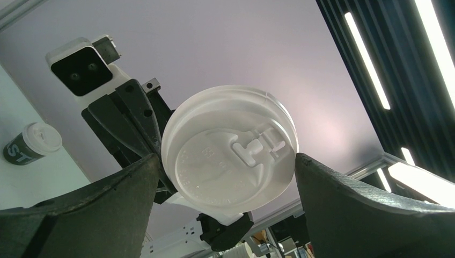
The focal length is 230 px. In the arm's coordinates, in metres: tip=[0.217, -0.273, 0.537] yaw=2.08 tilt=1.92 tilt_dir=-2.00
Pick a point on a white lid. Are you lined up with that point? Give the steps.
White lid: pixel (229, 149)
Spot straight below the gripper: (187, 180)
Gap right in the image ≈ -0.006 m (as if seen from straight overhead; perspective puts the point's pixel right of the landing spot)
Gap up in the image ≈ -0.010 m (as if seen from straight overhead; perspective puts the point's pixel above the landing spot)
Image right, in the arm's axes = (cos(yaw), sin(yaw)) = (cos(2.08), sin(2.08)) = (-0.487, 0.873)
Image up, in the arm's axes = (-sin(yaw), cos(yaw)) = (-0.873, -0.487)
Move = gap right × image right + gap up × image up = -0.006 × (-0.487, 0.873) + (-0.010) × (-0.873, -0.487) = (0.012, 0.000) m
New position = tip + move = (0.217, -0.273) + (0.012, 0.000) = (0.229, -0.273) m
Length of the move = √(0.012² + 0.000²) = 0.012 m
Lined up (within 0.02 m)? 0.012 < 0.02, so yes
